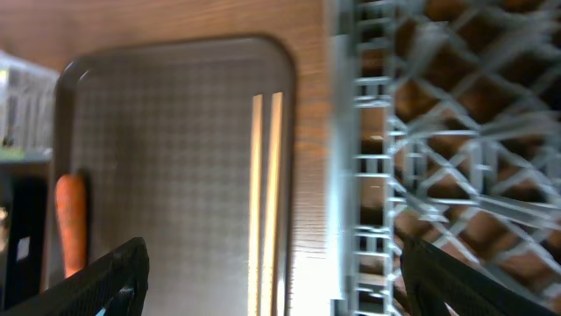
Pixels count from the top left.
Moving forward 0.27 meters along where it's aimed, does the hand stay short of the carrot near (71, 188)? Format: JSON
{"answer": false}
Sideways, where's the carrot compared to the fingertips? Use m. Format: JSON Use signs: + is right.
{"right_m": -0.241}
